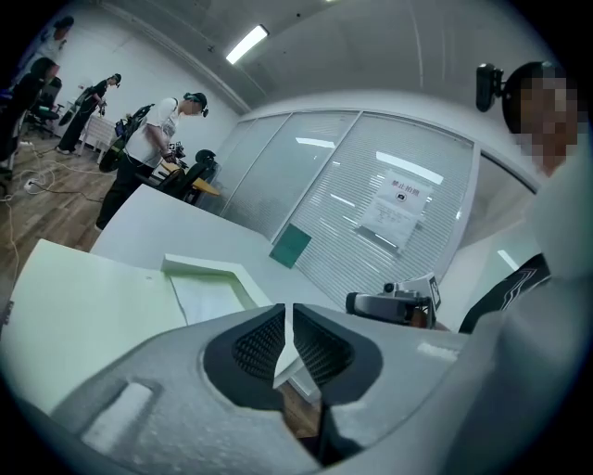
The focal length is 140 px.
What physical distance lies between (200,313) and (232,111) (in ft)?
16.110

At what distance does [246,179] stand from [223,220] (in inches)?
42.91

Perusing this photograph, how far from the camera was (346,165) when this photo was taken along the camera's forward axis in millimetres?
1082

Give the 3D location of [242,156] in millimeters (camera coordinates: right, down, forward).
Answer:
(-899, -1383, 2142)

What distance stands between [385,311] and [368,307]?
2.2 cm

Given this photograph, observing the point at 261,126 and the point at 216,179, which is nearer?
the point at 261,126

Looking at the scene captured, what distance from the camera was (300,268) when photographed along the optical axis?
105.2cm

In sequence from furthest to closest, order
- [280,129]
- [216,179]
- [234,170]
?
1. [216,179]
2. [234,170]
3. [280,129]

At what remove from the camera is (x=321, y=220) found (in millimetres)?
1079

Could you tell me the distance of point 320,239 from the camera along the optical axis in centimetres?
104.3

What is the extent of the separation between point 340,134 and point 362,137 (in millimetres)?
243

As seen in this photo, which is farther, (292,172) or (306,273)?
(292,172)

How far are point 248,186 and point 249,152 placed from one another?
77.6cm

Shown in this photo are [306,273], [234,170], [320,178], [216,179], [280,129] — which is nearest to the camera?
[306,273]

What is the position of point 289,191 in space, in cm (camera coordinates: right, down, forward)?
(-4.9, -44.1, 133.2)

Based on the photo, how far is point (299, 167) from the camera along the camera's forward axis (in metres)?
1.352

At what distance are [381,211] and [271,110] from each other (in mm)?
2833

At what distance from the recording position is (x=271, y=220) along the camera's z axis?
1355 mm

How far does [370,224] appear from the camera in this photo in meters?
0.880

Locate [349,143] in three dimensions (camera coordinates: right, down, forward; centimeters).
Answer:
(51.4, -86.9, 111.6)

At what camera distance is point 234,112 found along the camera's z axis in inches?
120.78

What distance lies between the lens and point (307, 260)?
105.0 cm

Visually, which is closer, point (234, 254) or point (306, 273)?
point (234, 254)
